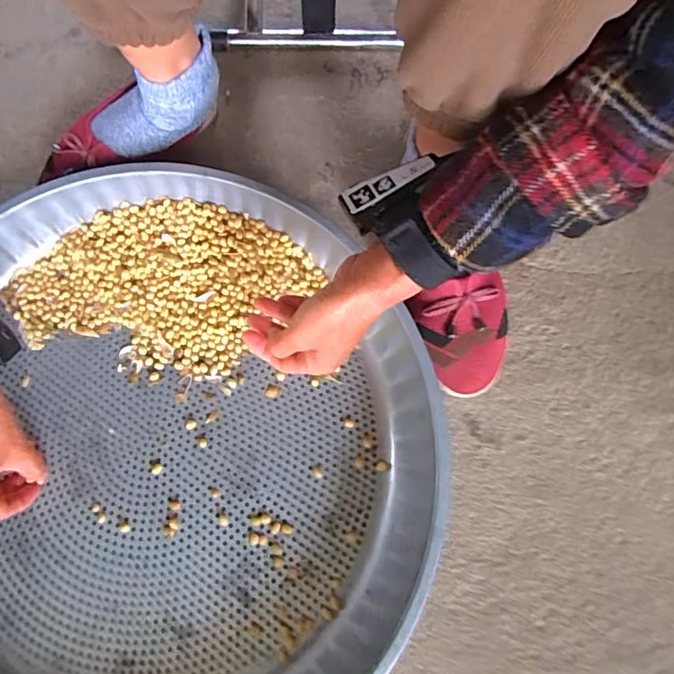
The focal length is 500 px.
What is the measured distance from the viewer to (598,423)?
498 mm

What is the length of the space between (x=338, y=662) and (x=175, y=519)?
170mm

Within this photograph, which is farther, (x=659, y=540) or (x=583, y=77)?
(x=659, y=540)

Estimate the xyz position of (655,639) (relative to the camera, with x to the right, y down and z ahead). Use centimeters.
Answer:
(24.8, 24.0, 46.3)

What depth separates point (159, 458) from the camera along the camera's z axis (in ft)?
1.464

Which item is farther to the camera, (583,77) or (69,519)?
(69,519)

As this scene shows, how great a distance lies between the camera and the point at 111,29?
1.014ft

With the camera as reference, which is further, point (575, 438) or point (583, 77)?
point (575, 438)

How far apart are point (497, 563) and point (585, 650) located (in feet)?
0.285

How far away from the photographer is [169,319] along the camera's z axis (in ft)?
1.543

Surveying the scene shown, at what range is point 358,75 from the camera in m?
0.569

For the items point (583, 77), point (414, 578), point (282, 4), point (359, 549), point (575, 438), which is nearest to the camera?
point (583, 77)

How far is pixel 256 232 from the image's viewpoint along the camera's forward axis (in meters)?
0.481

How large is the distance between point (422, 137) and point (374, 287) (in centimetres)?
14.9

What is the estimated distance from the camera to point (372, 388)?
1.588 ft

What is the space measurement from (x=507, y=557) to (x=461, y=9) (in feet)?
1.383

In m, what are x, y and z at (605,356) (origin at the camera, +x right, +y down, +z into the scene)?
(0.244, 0.014, 0.514)

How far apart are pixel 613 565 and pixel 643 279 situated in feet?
0.876

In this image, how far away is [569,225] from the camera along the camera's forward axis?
280 mm

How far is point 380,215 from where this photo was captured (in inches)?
13.33

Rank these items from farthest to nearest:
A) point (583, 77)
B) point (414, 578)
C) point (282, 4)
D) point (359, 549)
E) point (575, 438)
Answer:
point (282, 4)
point (575, 438)
point (359, 549)
point (414, 578)
point (583, 77)

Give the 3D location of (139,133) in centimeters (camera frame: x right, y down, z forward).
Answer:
(-19.6, -19.9, 45.1)

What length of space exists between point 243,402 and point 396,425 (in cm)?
14.1
